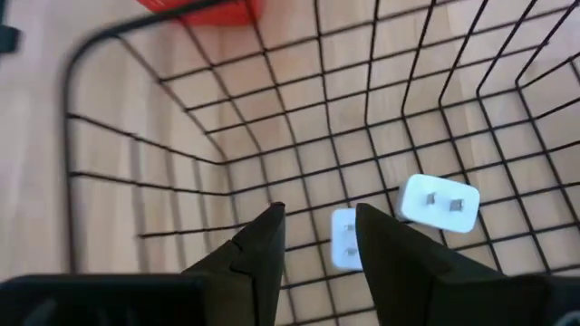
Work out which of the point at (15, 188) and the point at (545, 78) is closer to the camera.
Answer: point at (545, 78)
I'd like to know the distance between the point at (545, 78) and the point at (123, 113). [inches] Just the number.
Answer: 13.4
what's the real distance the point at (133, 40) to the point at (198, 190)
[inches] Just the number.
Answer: 6.3
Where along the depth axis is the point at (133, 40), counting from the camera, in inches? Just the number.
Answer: 10.6
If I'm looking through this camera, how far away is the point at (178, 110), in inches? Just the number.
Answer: 9.8
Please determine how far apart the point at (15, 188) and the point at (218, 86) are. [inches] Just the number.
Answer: 7.9
